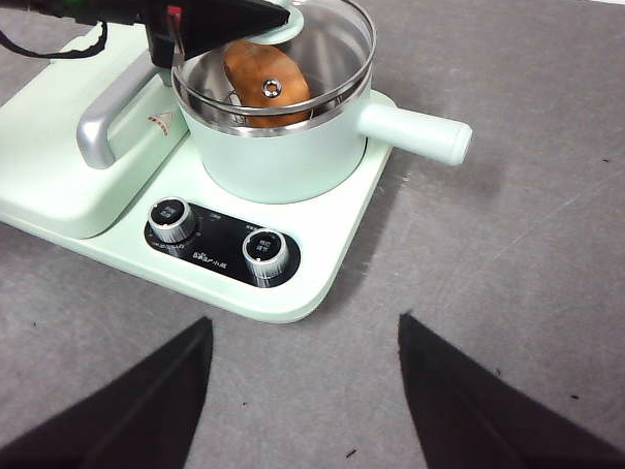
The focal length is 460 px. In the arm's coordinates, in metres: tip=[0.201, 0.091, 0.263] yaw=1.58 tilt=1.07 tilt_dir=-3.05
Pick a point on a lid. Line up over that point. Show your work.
Lid: pixel (343, 29)
Where the gripper would land: below the image
Gap right in the image ≈ 0.020 m
Gap up in the image ≈ 0.301 m
Image right, in the arm's axes = (cos(yaw), sin(yaw)) = (cos(1.58), sin(1.58)) = (-0.009, 1.000)
Image up, in the arm's axes = (-sin(yaw), cos(yaw)) = (-1.000, -0.009)
Move = gap right * image right + gap up * image up = 0.020 * (-0.009, 1.000) + 0.301 * (-1.000, -0.009) = (-0.301, 0.017) m
Goal = tip + move = (0.201, 0.091) + (-0.301, 0.017) = (-0.100, 0.108) m
Distance to move = sqrt((-0.301)^2 + 0.017^2) = 0.301 m
Lined up to begin with (within 0.02 m)? 0.301 >= 0.02, so no
